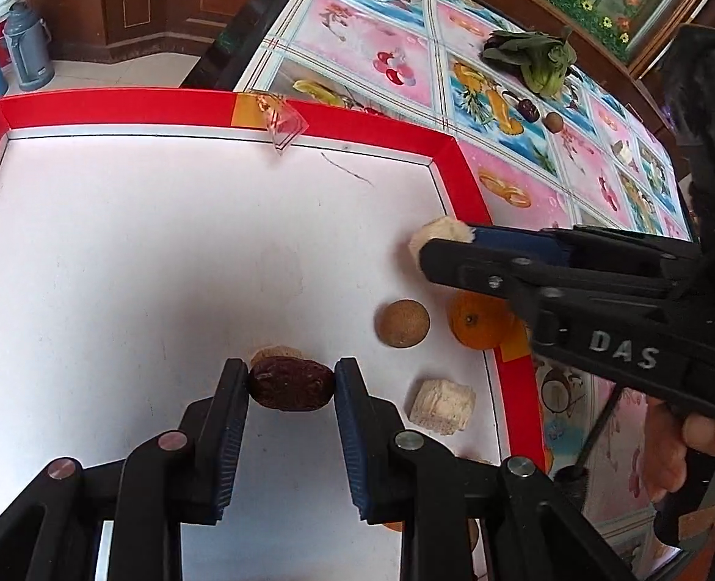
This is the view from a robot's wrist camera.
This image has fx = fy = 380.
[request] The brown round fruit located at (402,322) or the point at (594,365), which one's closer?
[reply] the point at (594,365)
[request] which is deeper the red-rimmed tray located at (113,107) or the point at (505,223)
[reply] the point at (505,223)
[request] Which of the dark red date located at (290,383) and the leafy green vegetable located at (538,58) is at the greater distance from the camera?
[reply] the leafy green vegetable
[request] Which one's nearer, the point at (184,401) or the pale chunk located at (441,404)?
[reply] the point at (184,401)
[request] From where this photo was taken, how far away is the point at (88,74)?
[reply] 963 mm
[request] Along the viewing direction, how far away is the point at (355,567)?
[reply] 131 mm
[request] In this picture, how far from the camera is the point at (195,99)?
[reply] 148 mm
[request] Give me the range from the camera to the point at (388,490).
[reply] 72 mm
